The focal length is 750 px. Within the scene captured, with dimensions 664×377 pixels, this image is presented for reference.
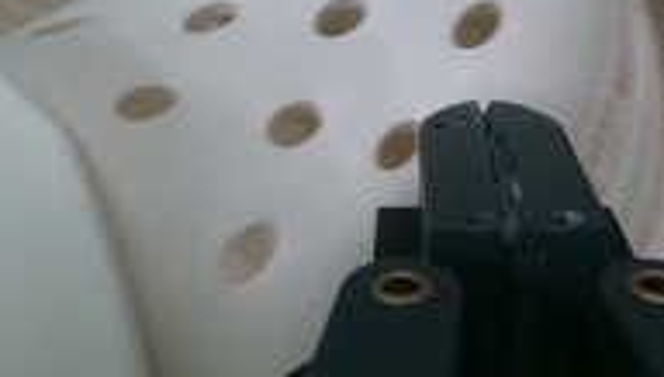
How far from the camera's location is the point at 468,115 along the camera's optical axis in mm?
110

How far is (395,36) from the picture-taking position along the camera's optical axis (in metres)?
0.133

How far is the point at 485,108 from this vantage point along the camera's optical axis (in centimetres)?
11.3

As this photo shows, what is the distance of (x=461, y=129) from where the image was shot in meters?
0.102

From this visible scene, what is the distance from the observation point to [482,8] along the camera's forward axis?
5.17 inches

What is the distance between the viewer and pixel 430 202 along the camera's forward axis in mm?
83

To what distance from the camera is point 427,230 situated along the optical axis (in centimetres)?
7.9

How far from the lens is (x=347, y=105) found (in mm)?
130

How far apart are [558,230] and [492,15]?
0.067m

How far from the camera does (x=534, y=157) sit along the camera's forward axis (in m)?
0.089

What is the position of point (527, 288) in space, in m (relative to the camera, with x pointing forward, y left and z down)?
(0.076, -0.020, 0.010)

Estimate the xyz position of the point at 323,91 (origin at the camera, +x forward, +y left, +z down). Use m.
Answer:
(0.133, 0.001, -0.017)

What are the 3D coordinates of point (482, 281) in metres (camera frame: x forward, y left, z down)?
(0.078, -0.016, 0.010)
